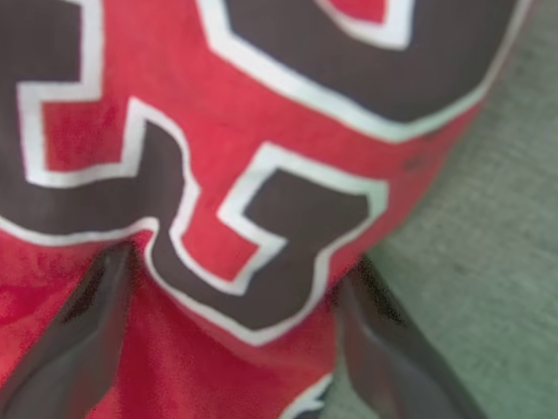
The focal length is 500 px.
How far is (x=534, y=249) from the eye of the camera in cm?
7.9

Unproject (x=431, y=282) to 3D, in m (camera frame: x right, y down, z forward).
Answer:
(0.026, 0.012, 0.087)

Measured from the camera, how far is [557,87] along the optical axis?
76 millimetres

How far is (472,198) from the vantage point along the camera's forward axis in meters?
0.083

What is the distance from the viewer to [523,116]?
0.078 m

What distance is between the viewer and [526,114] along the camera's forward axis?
78mm

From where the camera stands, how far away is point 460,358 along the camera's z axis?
0.085m

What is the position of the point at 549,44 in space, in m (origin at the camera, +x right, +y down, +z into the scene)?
(0.038, -0.024, 0.075)

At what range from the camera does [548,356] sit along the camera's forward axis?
80 mm

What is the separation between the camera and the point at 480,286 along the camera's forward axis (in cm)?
8.3

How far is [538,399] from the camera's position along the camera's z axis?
81 mm
